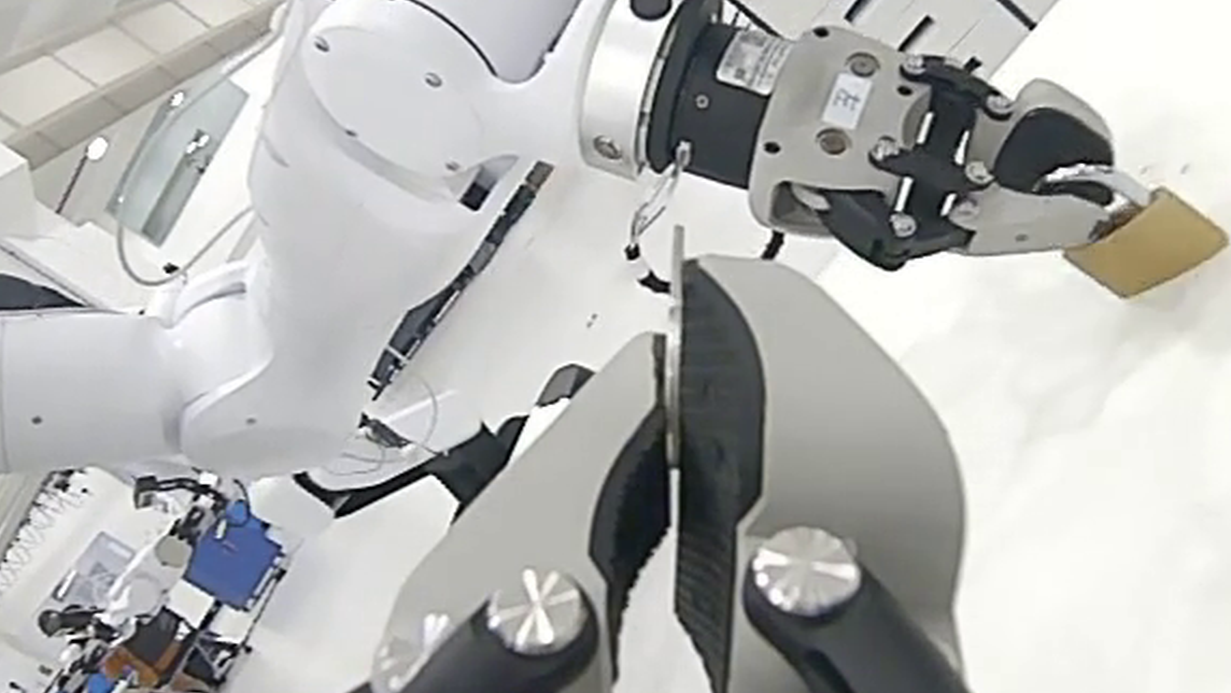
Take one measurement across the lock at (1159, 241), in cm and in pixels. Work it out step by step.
Actual span ≈ 4.0 cm
Edges: (1100, 283), (1200, 213)
Span in the image = √((1200 - 1100)² + (283 - 213)²) = 122 px
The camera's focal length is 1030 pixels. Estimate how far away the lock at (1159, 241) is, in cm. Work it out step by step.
Depth = focal length × actual span / span in the image = 1030 × 4.0 / 122 = 33.8 cm
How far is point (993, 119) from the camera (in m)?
0.36
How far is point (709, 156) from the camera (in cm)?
36.9
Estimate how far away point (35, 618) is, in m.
4.98
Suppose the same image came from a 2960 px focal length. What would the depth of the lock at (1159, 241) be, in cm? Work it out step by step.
Depth = focal length × actual span / span in the image = 2960 × 4.0 / 122 = 97.0 cm
